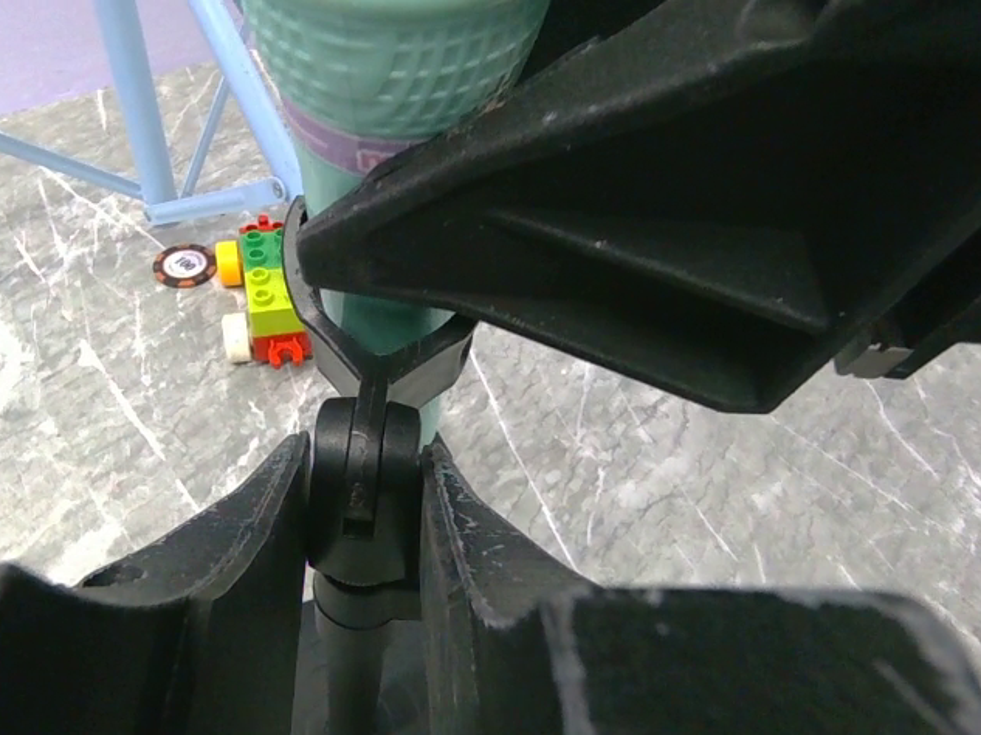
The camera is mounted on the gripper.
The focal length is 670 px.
If the image were mistakenly rotated 180 degrees, which side of centre would the poker chip @ 186,262 land on, right or left?
right
If the robot exchanged the positions of the mint-green toy microphone and the poker chip @ 186,262, would the poker chip @ 186,262 appear on the right or left of the mint-green toy microphone?
right
If the multicoloured block toy is the target, is a leftward correction in the camera view the wrong move?
no
Which side edge of the frame is the multicoloured block toy farthest from: left or right?
right
